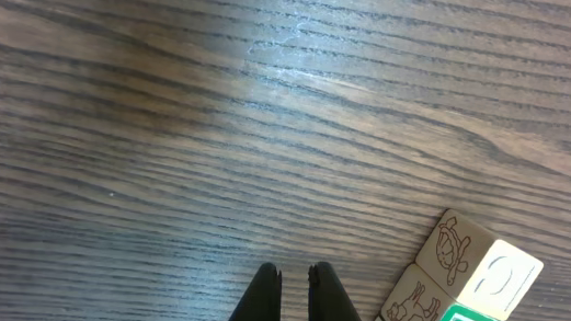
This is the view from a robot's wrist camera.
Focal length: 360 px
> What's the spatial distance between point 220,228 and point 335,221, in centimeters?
4.8 cm
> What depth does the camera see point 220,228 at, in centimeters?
14.2 cm
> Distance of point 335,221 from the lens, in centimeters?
15.2 cm
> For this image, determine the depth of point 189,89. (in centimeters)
12.6 cm
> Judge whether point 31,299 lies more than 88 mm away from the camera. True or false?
True
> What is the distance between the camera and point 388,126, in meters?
0.145 m
